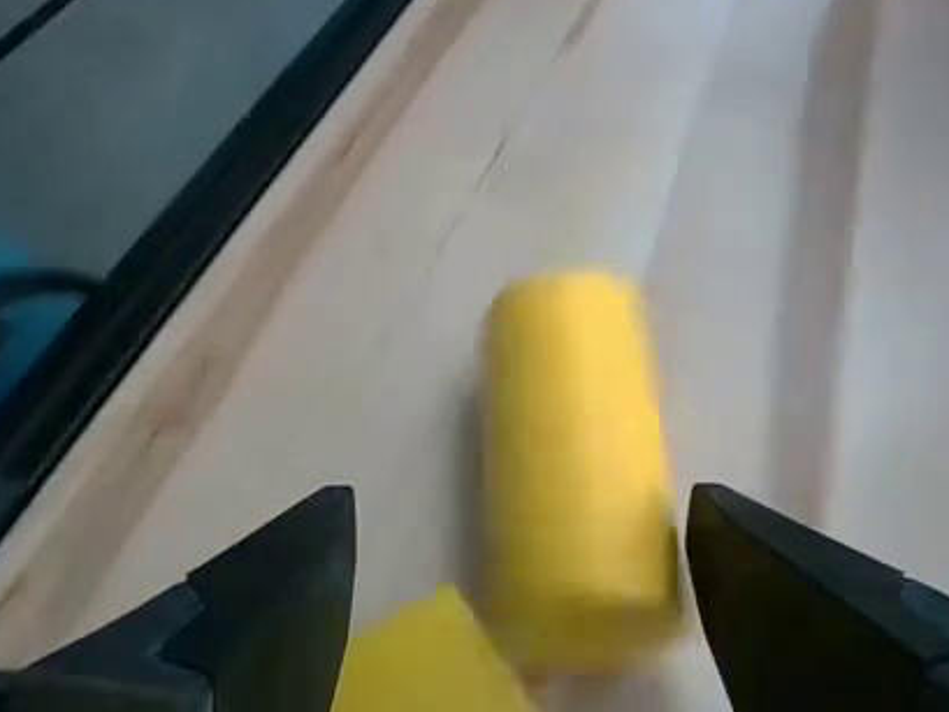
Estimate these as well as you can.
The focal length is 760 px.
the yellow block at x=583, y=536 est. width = 28mm.
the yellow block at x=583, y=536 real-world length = 65mm.
